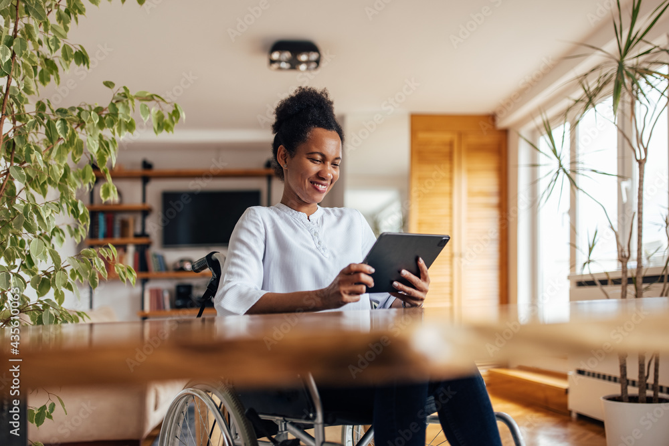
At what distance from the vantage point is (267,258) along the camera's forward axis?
4.57 ft

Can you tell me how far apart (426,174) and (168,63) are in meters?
2.63

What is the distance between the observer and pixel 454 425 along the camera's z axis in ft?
3.36

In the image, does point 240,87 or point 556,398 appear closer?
point 556,398

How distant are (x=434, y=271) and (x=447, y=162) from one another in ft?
3.64

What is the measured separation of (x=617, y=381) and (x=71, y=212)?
3057 millimetres

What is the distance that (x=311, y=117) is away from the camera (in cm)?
154

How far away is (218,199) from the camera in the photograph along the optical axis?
6289mm

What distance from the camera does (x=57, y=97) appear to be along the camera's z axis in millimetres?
4895

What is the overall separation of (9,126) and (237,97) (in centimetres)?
232

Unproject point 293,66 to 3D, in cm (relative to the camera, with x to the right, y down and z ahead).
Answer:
(-30, -115, 400)

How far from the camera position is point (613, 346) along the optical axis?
293 mm

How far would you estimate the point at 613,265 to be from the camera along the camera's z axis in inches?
145

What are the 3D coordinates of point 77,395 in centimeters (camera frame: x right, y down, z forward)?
(-14, 9, 29)

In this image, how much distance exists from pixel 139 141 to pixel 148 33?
99.8 inches

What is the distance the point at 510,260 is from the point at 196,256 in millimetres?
3491

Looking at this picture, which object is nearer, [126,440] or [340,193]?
[126,440]

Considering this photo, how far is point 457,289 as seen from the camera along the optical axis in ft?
17.6

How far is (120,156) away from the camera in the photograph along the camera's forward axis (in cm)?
639

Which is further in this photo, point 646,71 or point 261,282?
point 646,71

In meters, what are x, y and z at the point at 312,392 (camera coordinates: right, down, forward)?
(-0.04, 0.30, 0.95)

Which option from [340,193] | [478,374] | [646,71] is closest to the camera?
[478,374]

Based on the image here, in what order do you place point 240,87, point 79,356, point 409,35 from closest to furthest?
point 79,356 → point 409,35 → point 240,87
